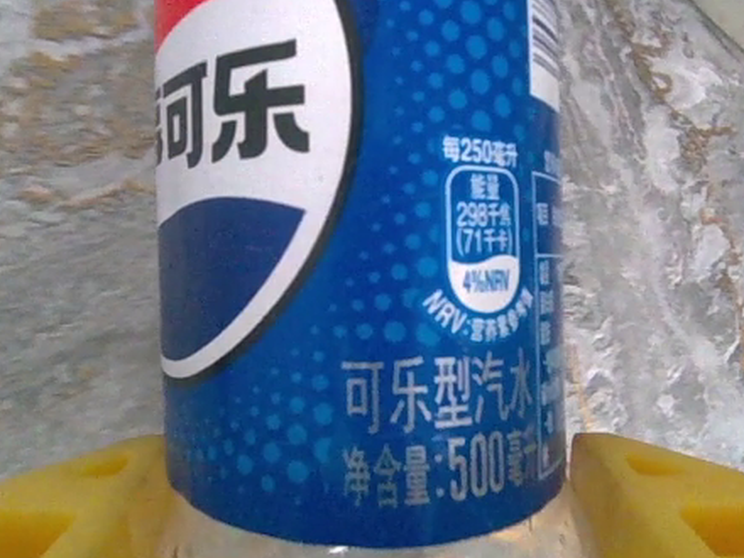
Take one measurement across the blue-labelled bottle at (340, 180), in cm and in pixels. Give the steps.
True size ≈ 4.5 cm
Edges: (156, 184), (558, 176)
Size in the image = √((558 − 156)² + (184 − 176)²) = 402 px
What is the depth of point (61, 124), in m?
0.13
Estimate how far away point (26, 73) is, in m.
0.13
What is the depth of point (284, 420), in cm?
6.3
